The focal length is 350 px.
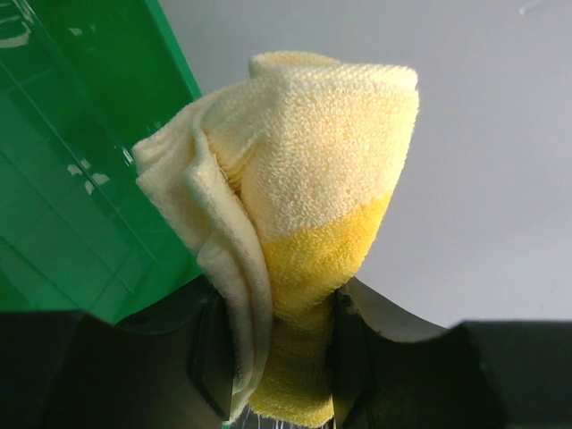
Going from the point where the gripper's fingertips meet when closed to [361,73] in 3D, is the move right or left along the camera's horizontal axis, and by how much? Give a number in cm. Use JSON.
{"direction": "right", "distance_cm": 2.0}

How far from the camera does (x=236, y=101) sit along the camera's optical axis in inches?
3.43

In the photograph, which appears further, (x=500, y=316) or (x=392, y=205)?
(x=500, y=316)

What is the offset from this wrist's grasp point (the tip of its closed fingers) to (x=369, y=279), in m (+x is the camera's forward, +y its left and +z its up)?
(0.265, -0.100, -0.054)

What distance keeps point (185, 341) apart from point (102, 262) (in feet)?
0.519

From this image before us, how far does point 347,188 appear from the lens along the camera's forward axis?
0.287ft

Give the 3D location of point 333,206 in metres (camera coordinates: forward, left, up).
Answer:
(0.087, -0.012, 0.003)

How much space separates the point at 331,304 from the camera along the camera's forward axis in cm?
10.3

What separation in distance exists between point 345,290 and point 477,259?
1.014 ft

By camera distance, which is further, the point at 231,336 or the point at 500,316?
the point at 500,316

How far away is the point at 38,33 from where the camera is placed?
17.0cm

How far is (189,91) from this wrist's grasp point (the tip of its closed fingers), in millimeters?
106

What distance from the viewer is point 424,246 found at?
0.353 meters

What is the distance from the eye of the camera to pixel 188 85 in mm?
183

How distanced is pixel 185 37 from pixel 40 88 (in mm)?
107

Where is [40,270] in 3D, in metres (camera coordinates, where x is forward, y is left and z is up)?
(0.160, 0.114, -0.024)

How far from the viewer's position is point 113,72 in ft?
0.602

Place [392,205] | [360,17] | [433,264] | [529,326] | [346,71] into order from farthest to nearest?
1. [433,264]
2. [392,205]
3. [360,17]
4. [346,71]
5. [529,326]

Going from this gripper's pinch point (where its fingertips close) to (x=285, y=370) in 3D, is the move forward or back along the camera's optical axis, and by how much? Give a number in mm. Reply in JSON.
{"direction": "back", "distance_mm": 39}

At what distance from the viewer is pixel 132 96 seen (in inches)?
7.48

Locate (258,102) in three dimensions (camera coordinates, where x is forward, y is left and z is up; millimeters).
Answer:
(83, 7, 28)

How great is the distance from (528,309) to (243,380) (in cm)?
41.9

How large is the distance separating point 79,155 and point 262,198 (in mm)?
146

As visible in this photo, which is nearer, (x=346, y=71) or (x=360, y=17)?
(x=346, y=71)

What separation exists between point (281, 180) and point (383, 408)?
0.053 m

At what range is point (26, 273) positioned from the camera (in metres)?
0.154

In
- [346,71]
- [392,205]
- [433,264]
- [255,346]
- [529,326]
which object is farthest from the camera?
[433,264]
